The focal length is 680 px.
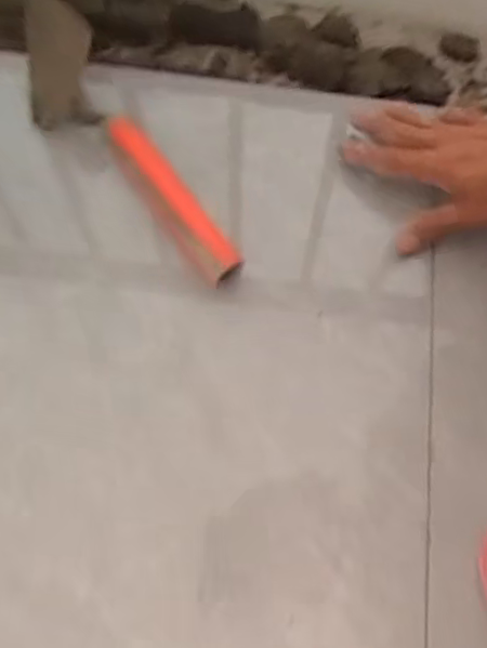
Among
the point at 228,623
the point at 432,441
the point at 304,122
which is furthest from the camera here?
the point at 304,122

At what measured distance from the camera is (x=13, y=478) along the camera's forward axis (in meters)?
0.444

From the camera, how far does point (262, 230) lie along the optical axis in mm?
528

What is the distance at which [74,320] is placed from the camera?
497 millimetres

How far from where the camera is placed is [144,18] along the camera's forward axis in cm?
61.8

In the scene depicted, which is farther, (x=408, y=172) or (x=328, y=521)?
(x=408, y=172)

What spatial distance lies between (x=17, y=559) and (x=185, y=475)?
0.369 feet

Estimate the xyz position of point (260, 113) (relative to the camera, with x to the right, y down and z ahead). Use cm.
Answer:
(1.3, -16.8, 53.6)

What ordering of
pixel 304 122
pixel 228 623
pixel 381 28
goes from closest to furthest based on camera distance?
pixel 228 623
pixel 304 122
pixel 381 28

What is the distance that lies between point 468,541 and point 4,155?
447 millimetres

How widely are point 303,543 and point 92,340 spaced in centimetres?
20.1

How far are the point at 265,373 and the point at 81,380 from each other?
0.126 m

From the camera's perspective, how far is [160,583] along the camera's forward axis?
426mm

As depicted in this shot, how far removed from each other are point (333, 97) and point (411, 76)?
117 mm

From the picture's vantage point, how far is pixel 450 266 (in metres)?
0.519

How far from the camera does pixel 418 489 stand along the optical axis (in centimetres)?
44.7

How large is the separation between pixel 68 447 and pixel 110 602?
99mm

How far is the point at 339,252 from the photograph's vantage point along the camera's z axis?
0.519m

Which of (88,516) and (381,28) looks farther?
(381,28)

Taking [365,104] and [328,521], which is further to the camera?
[365,104]

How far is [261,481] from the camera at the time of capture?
44.6cm

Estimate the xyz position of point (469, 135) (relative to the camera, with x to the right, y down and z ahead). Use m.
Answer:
(0.163, -0.136, 0.480)

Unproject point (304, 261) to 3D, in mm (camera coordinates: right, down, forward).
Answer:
(47, -48, 517)
